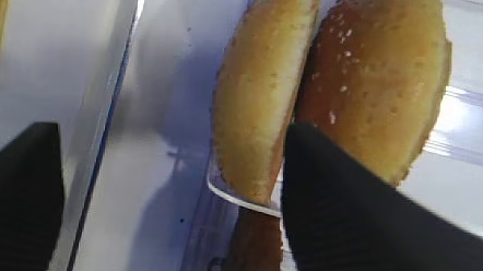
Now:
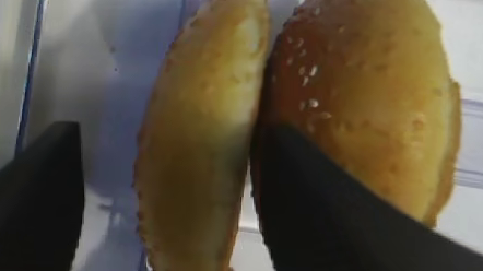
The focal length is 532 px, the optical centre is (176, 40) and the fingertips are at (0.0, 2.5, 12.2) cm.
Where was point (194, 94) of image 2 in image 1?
[264, 35]
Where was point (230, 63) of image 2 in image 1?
[290, 17]
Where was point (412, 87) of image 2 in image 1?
[417, 41]
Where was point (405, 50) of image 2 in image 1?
[414, 17]
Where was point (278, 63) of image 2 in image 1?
[323, 34]
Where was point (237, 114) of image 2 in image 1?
[294, 49]
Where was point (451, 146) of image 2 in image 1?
[441, 83]
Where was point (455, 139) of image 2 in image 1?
[445, 78]
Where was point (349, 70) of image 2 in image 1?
[374, 30]
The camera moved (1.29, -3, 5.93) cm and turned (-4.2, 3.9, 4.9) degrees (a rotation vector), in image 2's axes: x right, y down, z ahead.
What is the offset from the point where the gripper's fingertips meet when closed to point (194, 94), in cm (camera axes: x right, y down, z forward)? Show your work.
Match in image 1: (264, 35)
Lens distortion: small
Corrected for the turn = (264, 35) rotated by (4.2, -3.9, -4.9) degrees = (225, -10)
Parallax in y = -10 - 94 = -104 px
Pixels from centre = -10 - 40 = -50 px
Depth = (focal length × move down - pixels from centre × move ahead) / parallax = (532 × (-3) - (-50) × 5.93) / (-104) = (-1596 - (-296.5)) / (-104) = -1299.5 / (-104) = 12.5 cm
Right of the camera = (x - centre x) × depth / focal length = (194 - 176) × 12.5 / 532 = 0.4 cm
Down from the camera = (y - centre y) × depth / focal length = (94 - 40) × 12.5 / 532 = 1.3 cm
Offset = (right, down, depth) - fingertips = (0.4, 1.3, 12.5) - (0.0, 2.5, 12.2) = (0.4, -1.2, 0.3) cm
Between the fingers? maybe
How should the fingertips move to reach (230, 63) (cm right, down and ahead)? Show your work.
Match in image 1: (290, 17)
Lens distortion: small
Corrected for the turn = (290, 17) rotated by (4.2, -3.9, -4.9) degrees = (249, -30)
Parallax in y = -30 - 63 = -93 px
Pixels from centre = -30 - 40 = -70 px
Depth = (focal length × move down - pixels from centre × move ahead) / parallax = (532 × (-3) - (-70) × 5.93) / (-93) = (-1596 - (-415.1)) / (-93) = -1180.9 / (-93) = 12.7 cm
Right of the camera = (x - centre x) × depth / focal length = (230 - 176) × 12.7 / 532 = 1.3 cm
Down from the camera = (y - centre y) × depth / focal length = (63 - 40) × 12.7 / 532 = 0.5 cm
Offset = (right, down, depth) - fingertips = (1.3, 0.5, 12.7) - (0.0, 2.5, 12.2) = (1.3, -2.0, 0.5) cm
Between the fingers? maybe
